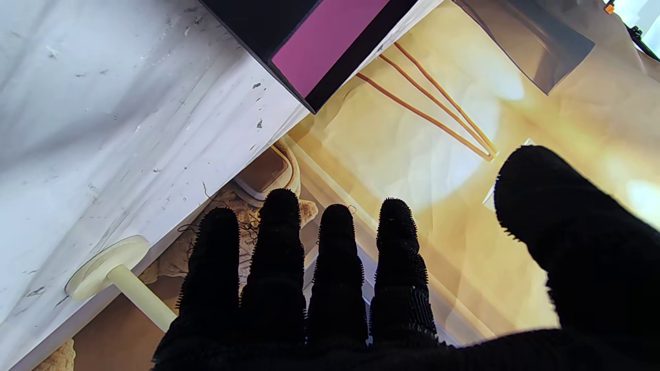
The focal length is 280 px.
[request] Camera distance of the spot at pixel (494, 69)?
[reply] 0.752m
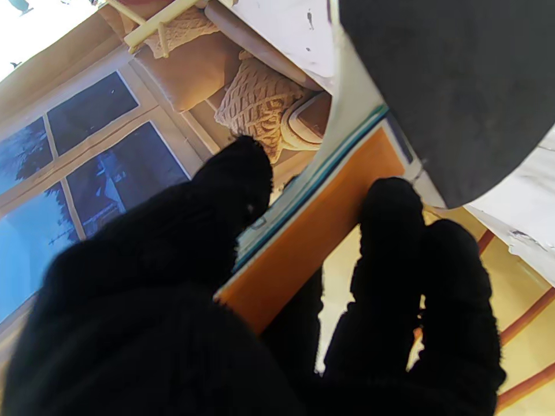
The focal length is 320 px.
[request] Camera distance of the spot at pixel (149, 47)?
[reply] 0.844m
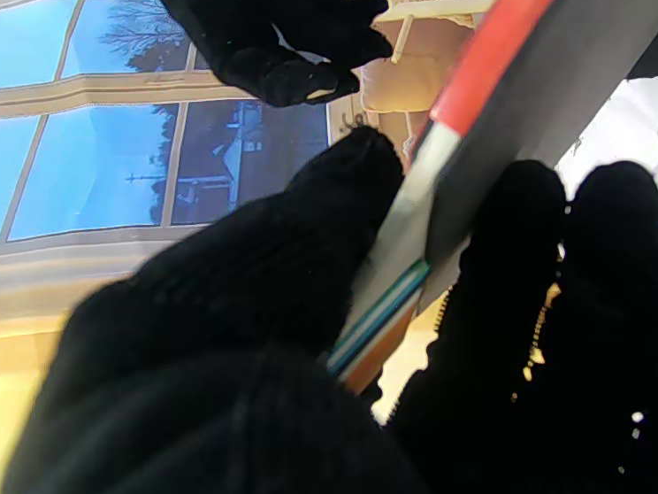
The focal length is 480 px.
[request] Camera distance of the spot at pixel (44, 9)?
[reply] 0.937m
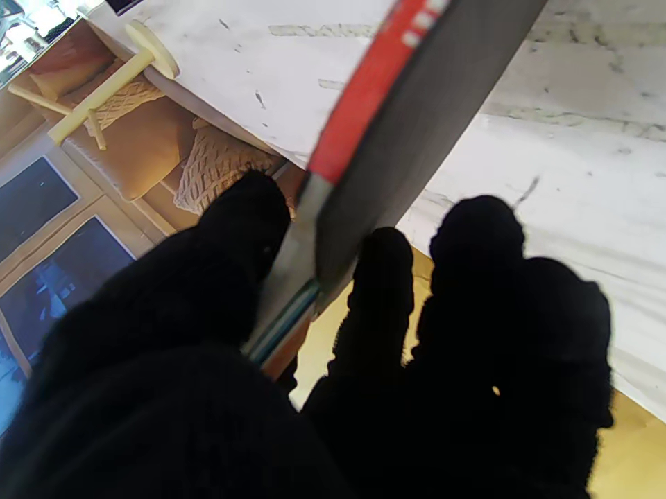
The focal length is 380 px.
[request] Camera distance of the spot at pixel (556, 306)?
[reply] 0.084m
